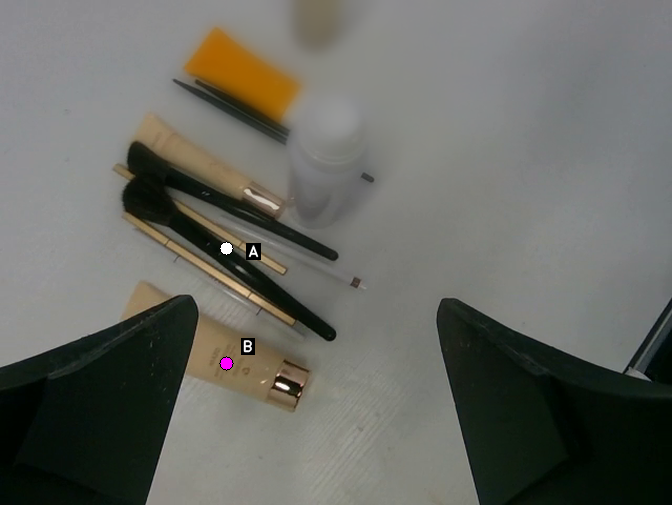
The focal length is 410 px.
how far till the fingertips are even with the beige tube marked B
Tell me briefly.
The beige tube marked B: 3.9 cm.
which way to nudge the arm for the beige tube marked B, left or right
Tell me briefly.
I'm going with left.
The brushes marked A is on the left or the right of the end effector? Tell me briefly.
left
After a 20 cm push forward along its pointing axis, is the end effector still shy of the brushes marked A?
no
